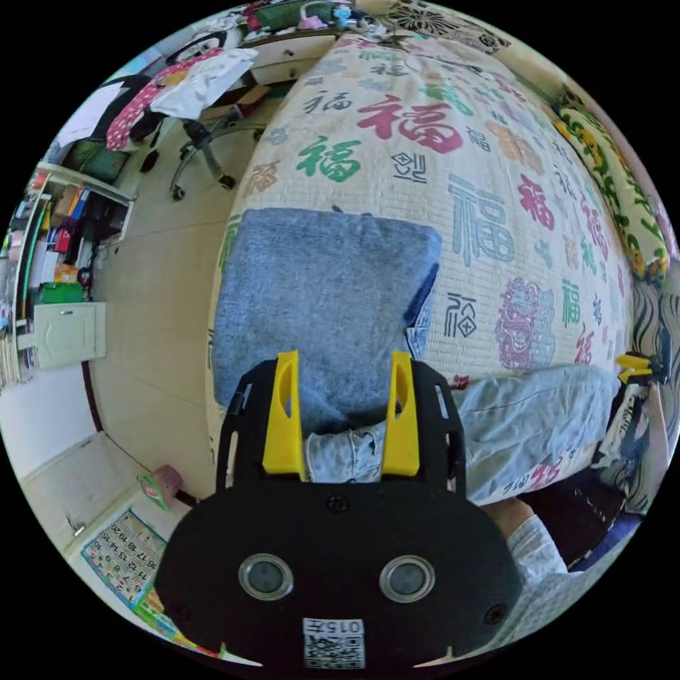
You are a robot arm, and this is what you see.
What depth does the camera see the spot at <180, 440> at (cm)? About 86.5 centimetres
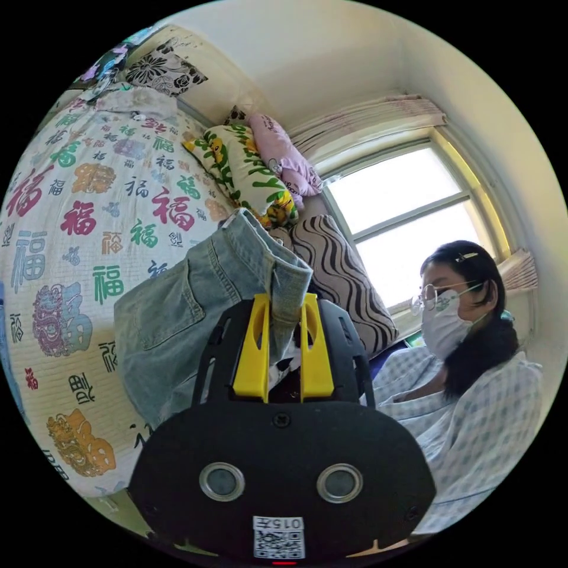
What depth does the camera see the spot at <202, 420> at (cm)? About 4.3 centimetres
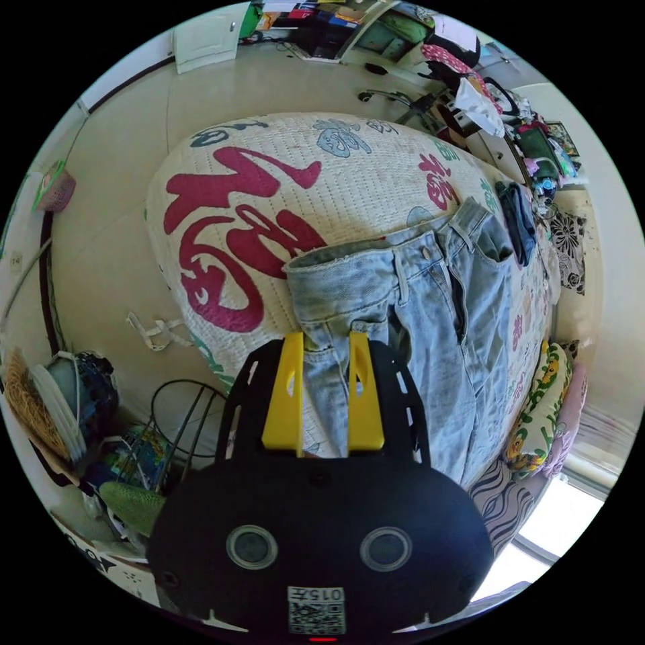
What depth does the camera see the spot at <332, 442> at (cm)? About 21.7 centimetres
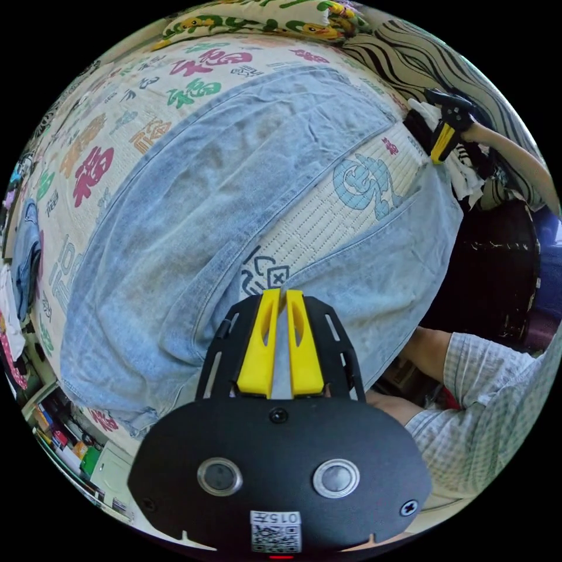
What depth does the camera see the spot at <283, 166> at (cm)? About 19.4 centimetres
